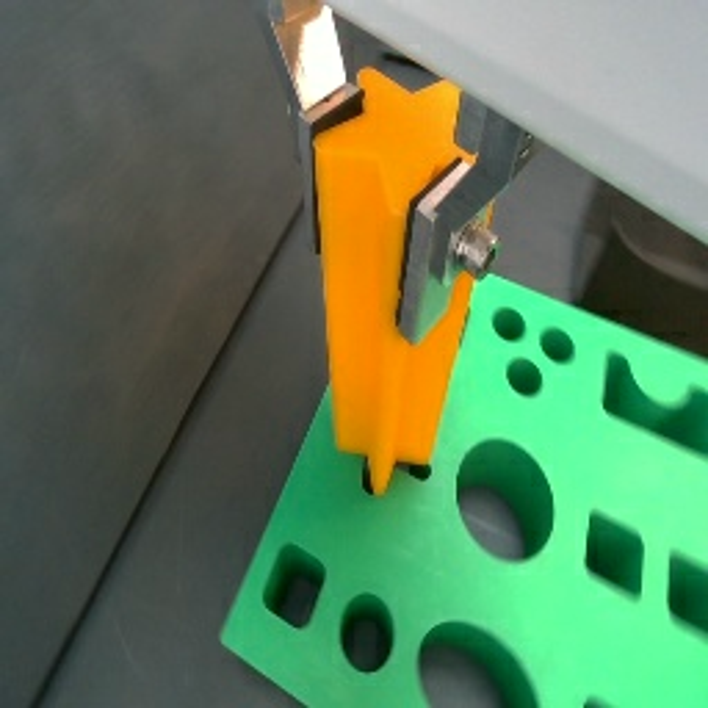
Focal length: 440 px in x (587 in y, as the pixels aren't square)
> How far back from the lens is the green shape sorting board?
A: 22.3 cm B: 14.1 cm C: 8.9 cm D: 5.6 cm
A
